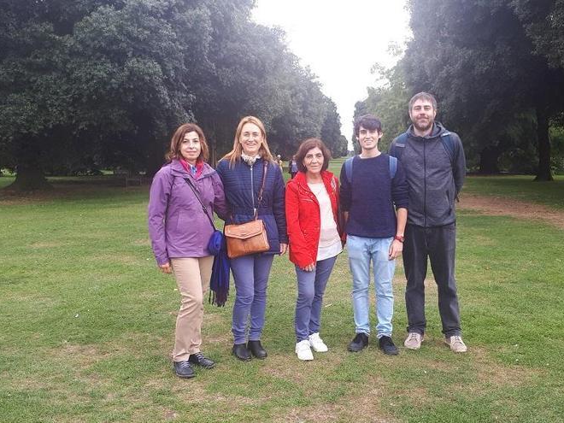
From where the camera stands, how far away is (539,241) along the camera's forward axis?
391 inches

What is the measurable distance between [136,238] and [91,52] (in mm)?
8444

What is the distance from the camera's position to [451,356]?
4.50 m

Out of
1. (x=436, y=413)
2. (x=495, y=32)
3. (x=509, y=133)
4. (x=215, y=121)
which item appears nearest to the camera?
(x=436, y=413)

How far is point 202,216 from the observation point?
4232mm

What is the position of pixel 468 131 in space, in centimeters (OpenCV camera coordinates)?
(856, -368, 2553)

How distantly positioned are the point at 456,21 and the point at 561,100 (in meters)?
6.48

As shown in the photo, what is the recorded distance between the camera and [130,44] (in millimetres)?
17020

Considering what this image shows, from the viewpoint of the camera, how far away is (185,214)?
4.19 m

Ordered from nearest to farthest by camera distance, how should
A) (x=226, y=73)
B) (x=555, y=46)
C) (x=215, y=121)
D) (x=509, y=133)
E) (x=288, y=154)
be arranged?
1. (x=555, y=46)
2. (x=226, y=73)
3. (x=215, y=121)
4. (x=509, y=133)
5. (x=288, y=154)

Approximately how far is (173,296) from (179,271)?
246 cm

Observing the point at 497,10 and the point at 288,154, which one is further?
the point at 288,154

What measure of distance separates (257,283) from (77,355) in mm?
1622

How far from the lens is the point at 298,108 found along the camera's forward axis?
168ft

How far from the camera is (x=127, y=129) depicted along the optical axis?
63.3 feet

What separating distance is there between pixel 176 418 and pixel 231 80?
20.8 m

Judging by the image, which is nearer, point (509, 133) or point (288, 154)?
point (509, 133)

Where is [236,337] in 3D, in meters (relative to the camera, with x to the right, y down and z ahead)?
(-0.37, 1.02, 4.61)

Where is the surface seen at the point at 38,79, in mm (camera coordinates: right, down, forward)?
(-7327, -3958, 17297)

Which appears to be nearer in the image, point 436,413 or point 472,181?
point 436,413

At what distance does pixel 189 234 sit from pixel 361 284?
148 cm

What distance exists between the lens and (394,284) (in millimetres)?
7137

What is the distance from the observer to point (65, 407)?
3741 mm
